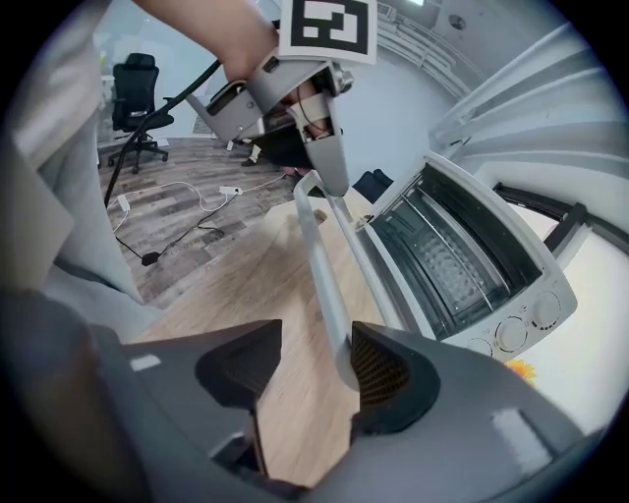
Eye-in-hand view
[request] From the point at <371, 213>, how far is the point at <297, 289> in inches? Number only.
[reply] 12.0
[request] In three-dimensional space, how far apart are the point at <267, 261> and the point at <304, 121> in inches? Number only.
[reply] 5.7
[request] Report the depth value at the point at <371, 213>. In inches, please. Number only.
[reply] 14.8
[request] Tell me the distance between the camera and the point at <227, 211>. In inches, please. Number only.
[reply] 44.1
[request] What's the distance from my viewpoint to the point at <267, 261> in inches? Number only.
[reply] 6.5
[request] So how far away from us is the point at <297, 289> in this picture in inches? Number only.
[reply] 6.4
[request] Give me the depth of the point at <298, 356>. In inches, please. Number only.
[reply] 4.5
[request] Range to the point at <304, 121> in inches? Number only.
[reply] 3.9
